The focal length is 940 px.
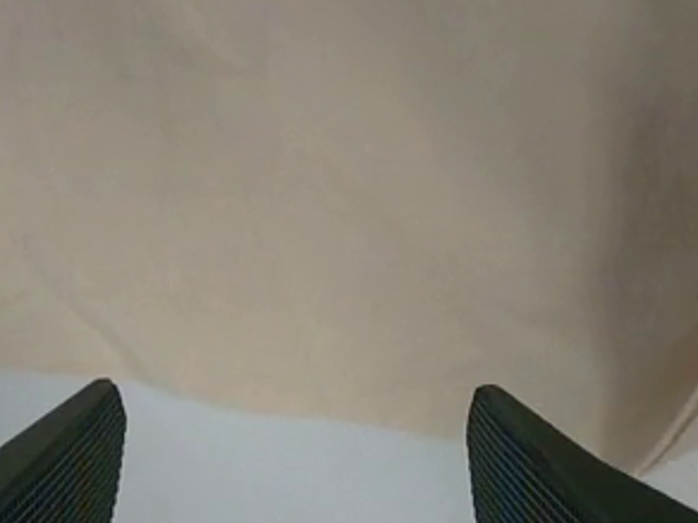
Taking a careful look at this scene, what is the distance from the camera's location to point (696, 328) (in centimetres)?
31.2

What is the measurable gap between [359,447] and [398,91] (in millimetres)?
138

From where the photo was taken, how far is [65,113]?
286mm

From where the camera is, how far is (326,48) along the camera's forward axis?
272 mm

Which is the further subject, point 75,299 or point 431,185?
point 75,299

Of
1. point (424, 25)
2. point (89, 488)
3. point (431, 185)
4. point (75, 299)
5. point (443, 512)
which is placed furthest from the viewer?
point (443, 512)

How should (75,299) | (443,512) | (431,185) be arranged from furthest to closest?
(443,512), (75,299), (431,185)

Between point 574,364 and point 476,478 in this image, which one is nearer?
point 476,478

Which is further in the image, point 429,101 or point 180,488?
point 180,488

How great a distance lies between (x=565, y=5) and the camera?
26.3 centimetres

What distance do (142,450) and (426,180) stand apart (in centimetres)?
15.5

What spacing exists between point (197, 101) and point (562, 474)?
0.20 metres

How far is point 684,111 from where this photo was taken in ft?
0.90

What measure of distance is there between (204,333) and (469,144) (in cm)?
11.3

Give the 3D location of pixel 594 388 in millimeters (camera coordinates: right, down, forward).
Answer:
(85, 44, 327)

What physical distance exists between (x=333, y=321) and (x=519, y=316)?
62mm

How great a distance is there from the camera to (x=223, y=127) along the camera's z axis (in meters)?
0.29

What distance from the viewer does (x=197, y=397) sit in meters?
0.34

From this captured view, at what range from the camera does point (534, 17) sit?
0.27m

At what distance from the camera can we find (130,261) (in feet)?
1.02

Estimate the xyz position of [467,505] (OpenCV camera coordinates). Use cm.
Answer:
(4.5, 9.3, 35.8)

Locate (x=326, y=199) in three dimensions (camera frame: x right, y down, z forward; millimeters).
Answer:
(-7, -20, 296)

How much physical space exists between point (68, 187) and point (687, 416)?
226mm
